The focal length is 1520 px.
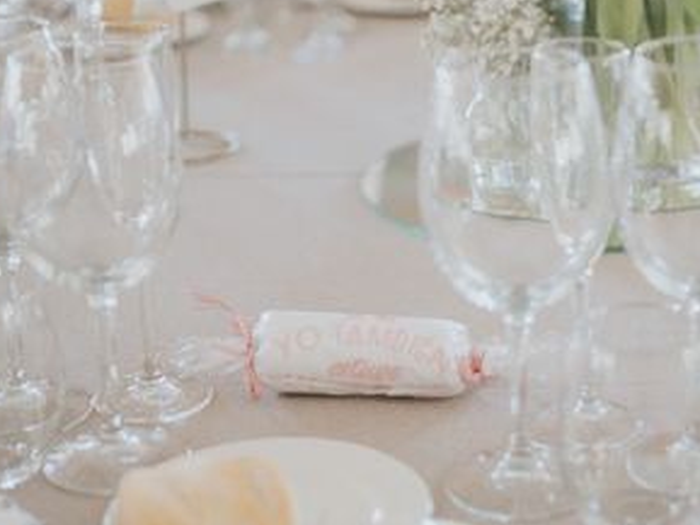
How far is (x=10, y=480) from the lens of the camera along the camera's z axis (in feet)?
3.52

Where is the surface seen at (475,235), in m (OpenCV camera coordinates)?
(0.08, -0.02, 0.98)

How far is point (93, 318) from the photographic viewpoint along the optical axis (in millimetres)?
1343

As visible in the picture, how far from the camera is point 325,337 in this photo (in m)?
1.17

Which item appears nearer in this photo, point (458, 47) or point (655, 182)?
point (655, 182)

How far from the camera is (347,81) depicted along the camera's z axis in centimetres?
207

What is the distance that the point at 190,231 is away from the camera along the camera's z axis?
1.55 m

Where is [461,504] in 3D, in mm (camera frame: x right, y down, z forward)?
(74, 159, 1004)

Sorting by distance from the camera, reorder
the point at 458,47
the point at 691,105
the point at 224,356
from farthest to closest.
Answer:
the point at 458,47
the point at 224,356
the point at 691,105

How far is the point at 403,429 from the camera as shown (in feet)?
3.67

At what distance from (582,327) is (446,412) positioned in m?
0.12

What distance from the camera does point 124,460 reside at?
1.09m

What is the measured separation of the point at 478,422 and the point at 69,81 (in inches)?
15.0

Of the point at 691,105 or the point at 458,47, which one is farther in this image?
the point at 458,47

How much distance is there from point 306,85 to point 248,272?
670 millimetres

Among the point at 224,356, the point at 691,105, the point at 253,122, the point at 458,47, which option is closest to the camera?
the point at 691,105

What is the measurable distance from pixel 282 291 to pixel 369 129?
1.68 ft

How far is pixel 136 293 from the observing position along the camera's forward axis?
1293 millimetres

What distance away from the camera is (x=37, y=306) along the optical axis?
4.03 ft

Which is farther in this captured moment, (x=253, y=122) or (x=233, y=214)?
(x=253, y=122)

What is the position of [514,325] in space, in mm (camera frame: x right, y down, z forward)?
(108, 42, 998)

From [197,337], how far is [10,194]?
27cm
